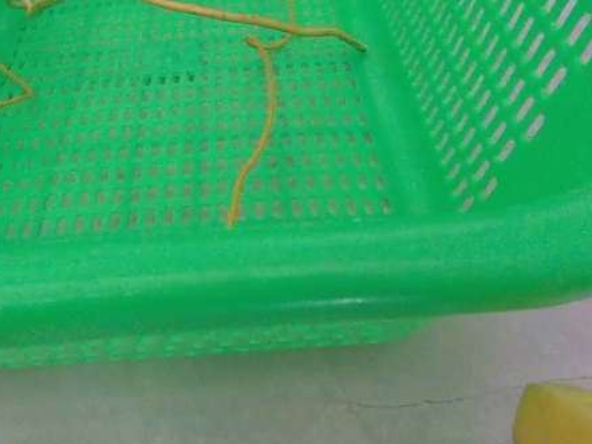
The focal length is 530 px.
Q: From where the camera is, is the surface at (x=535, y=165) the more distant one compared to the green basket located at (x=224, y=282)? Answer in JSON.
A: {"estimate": true}
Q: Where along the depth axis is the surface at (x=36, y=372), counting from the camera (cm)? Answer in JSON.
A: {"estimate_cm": 15.9}
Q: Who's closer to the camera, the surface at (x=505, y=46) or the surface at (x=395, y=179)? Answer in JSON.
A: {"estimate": "surface at (x=505, y=46)"}
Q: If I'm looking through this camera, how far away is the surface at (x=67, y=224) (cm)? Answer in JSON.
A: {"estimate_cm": 18.9}
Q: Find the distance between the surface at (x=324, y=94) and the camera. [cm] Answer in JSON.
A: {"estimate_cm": 23.3}
